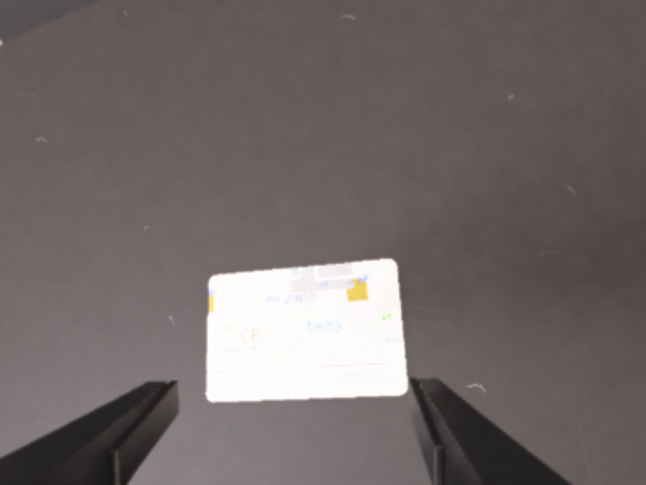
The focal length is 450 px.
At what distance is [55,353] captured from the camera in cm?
22.3

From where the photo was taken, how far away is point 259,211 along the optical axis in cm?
21.1

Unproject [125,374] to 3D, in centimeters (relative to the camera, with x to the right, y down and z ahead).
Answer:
(-8.9, 6.0, 21.1)

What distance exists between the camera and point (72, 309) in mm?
226

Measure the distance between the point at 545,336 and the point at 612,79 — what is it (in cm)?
11.2

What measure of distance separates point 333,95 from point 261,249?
82 mm

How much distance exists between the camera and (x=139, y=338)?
213 mm

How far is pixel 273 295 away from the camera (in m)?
0.200

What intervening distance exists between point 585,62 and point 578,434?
151mm

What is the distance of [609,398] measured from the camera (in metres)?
0.160

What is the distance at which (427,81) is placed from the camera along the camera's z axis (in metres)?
0.203

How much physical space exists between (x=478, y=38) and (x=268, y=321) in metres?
0.161

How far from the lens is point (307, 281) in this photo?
19.7 cm

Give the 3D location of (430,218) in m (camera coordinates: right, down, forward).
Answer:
(0.046, -0.010, 0.190)

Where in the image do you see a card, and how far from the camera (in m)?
(305, 333), 0.193 m
